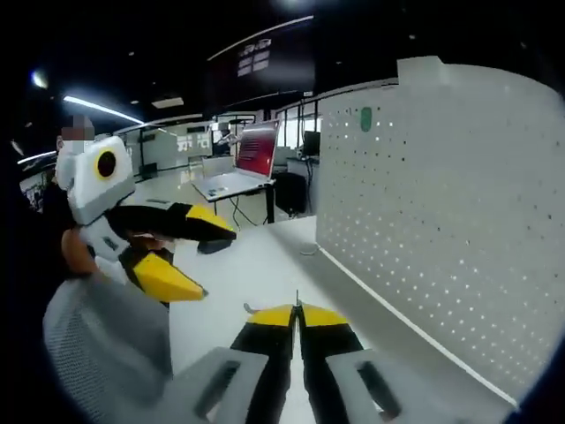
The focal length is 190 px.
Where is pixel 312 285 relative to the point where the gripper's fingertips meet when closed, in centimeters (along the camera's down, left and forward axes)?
(8.5, -2.9, 23.2)

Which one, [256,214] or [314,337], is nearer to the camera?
[314,337]

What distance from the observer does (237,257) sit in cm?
44.4

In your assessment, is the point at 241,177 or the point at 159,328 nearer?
the point at 159,328

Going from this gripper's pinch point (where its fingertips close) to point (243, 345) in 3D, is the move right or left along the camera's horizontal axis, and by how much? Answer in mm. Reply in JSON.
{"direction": "left", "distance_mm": 31}

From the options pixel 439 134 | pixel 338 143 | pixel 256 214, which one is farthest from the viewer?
pixel 256 214

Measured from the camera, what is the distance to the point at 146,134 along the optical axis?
3885 millimetres

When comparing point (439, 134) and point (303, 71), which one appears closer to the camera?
point (439, 134)

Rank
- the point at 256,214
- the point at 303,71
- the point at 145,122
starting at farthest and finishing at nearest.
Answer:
the point at 145,122, the point at 256,214, the point at 303,71

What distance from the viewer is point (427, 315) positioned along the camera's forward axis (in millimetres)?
207

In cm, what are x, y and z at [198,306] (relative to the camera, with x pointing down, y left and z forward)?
(16.8, 17.7, 28.6)

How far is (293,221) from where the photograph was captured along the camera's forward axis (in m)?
0.649

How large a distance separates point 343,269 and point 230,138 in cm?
459.1

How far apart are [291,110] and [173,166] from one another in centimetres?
393.7

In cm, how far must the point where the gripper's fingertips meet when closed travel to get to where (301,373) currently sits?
16.7

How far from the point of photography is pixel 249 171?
0.808m

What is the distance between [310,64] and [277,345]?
2.144 feet

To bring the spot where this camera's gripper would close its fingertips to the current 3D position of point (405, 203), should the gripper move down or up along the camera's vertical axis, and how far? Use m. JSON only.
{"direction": "up", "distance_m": 0.074}

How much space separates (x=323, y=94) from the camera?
399.6cm

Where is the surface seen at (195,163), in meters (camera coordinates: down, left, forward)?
(-1.609, 2.985, 5.002)

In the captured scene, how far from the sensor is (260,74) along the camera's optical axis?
0.536 meters

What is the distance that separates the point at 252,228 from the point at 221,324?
14.39 inches

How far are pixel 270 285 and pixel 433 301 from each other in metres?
0.300

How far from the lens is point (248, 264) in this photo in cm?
42.0

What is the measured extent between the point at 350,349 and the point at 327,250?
1.311 feet

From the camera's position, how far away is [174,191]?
140.13 inches

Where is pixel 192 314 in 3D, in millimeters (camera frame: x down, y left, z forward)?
(176, 179, 265)
